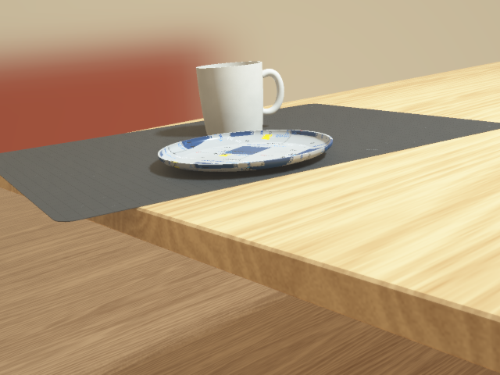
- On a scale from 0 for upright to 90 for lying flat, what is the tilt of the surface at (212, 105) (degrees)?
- 4°
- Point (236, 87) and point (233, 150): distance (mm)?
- 130 millimetres
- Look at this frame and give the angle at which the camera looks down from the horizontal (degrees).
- 14°
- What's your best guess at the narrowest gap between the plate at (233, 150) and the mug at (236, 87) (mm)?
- 60 millimetres
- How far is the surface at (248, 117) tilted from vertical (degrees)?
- 6°
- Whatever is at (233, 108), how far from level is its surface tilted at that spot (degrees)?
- 85°
